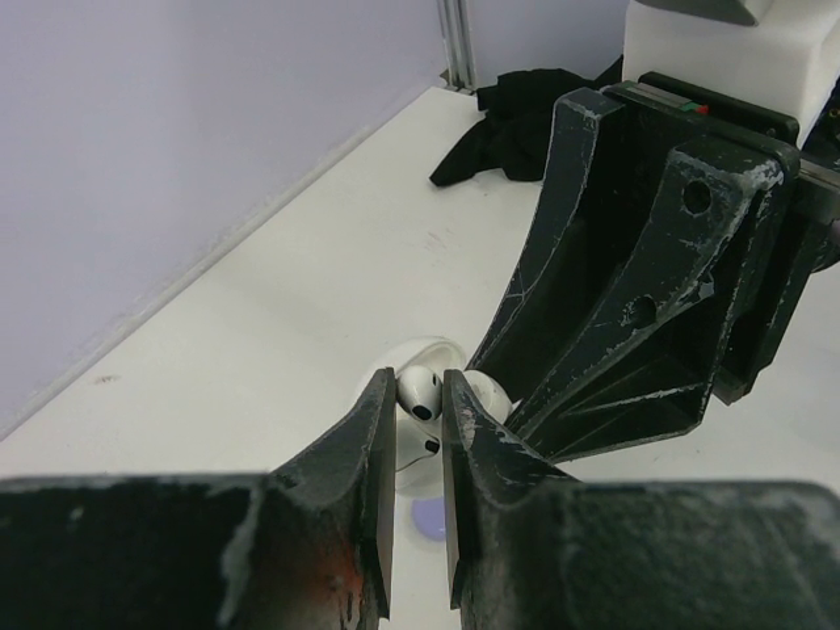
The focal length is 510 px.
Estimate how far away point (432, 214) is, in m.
0.66
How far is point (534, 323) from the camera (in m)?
0.17
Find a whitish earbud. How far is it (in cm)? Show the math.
Position in the image: (418, 383)
Endpoints: (420, 365), (420, 420)
Size in pixels = 420 − 365 = 55 px
Physical size ≈ 1.5 cm
Distance from the camera = focal length × physical size / size in pixels = 510 × 1.5 / 55 = 13.9 cm
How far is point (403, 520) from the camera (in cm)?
43.1
